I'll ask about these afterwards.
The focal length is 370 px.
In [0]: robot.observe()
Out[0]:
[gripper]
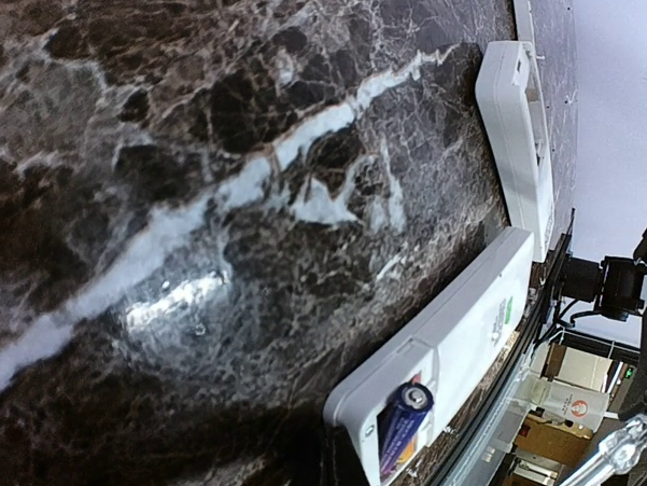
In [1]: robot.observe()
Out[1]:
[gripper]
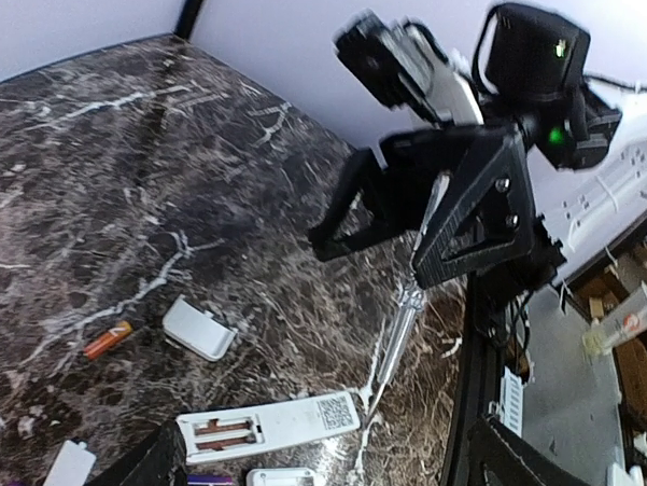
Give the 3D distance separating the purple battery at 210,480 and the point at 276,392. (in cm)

9.8 cm.

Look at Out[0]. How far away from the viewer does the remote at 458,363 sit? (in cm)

12.0 cm.

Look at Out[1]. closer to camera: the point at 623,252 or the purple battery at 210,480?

The purple battery at 210,480.

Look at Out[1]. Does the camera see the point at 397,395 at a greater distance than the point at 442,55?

Yes.

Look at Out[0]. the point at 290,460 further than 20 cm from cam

No.

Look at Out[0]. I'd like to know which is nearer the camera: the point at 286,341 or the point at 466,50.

The point at 286,341.

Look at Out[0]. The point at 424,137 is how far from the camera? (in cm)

10.4 cm.

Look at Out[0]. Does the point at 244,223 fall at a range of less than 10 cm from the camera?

Yes.

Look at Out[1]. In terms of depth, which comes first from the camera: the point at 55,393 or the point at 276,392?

The point at 55,393.

